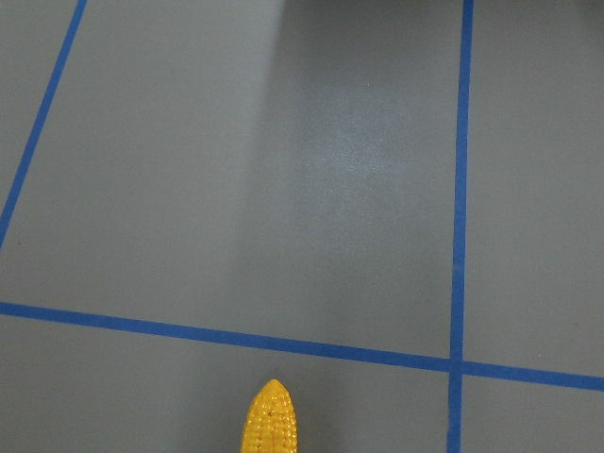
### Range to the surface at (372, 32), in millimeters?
431 millimeters.

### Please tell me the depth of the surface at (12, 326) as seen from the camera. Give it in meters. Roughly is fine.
0.36 meters.

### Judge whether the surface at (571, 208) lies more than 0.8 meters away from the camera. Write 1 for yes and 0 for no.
0

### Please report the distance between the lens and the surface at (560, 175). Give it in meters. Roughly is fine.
0.38 meters.

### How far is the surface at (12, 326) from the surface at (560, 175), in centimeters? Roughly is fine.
49 centimeters.

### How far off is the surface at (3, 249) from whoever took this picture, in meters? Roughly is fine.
0.38 meters.

